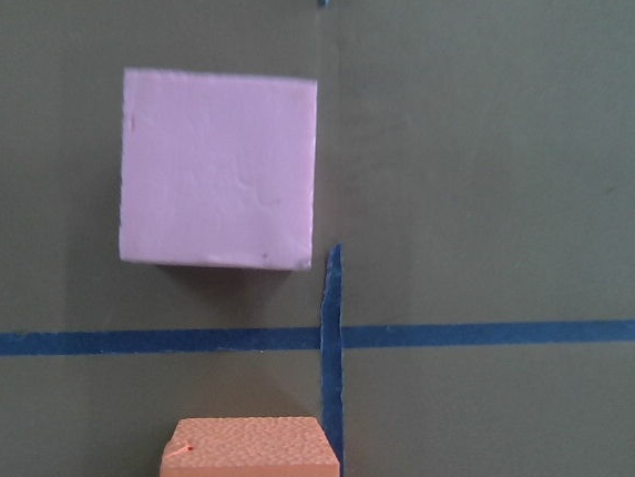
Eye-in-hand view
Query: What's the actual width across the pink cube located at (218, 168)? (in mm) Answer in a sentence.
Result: From the image, the width of the pink cube located at (218, 168) is estimated at 62 mm.
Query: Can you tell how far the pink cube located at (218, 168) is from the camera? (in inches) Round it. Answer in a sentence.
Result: The pink cube located at (218, 168) is at a depth of 7 in.
